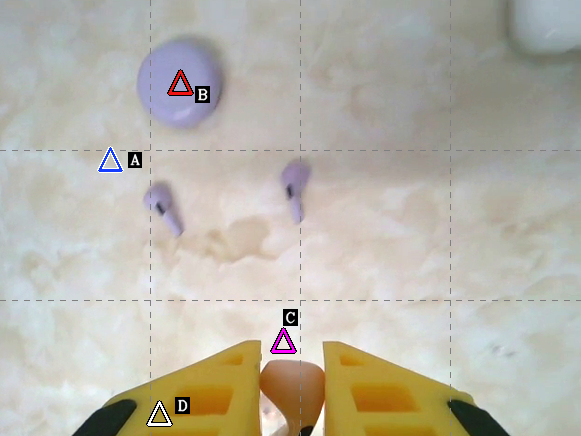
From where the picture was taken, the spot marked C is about two hundred twenty-one millimetres away.
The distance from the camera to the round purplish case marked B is two hundred twelve millimetres.
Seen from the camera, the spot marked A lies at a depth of two hundred thirty-eight millimetres.
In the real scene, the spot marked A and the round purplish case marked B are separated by seventy-two millimetres, point to point.
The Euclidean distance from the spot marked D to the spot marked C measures one hundred sixty-six millimetres.
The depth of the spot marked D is sixty-one millimetres.
